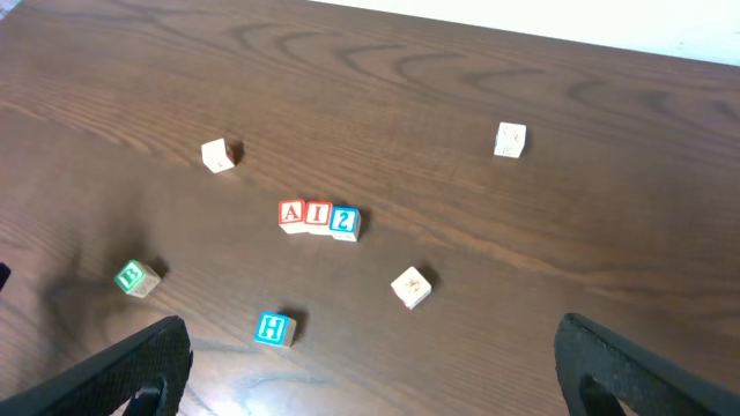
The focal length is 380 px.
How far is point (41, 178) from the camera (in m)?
0.554
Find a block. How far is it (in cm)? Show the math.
Position in the image: (137, 279)
Endpoints: (124, 267), (149, 291)
Size in pixels = √((149 − 124)² + (291 − 267)²) = 35 px
True size ≈ 4.0 cm
Depth = focal length × true size / size in pixels = 380 × 4.0 / 35 = 43.4 cm
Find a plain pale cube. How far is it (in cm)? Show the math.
Position in the image: (216, 151)
Endpoints: (212, 141), (222, 170)
Size in pixels = √((222 − 212)² + (170 − 141)²) = 31 px
True size ≈ 4.1 cm
Depth = focal length × true size / size in pixels = 380 × 4.1 / 31 = 50.3 cm
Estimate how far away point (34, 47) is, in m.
0.687
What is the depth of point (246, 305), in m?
0.433
